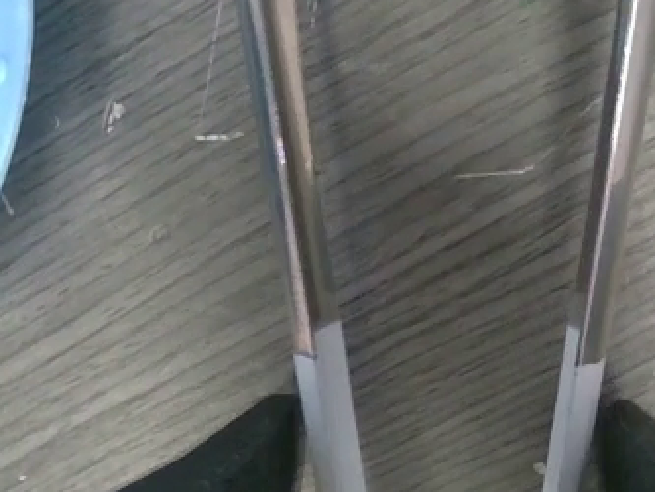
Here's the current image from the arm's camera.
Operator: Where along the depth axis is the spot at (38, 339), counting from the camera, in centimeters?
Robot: 16.4 cm
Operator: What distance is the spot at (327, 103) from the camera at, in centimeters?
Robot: 14.5 cm
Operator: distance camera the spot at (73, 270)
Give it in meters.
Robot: 0.160 m
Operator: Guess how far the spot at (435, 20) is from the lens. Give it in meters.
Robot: 0.139 m
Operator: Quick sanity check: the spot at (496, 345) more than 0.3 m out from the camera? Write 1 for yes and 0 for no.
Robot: 0
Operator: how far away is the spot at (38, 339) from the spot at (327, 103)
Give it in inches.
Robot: 2.7 in
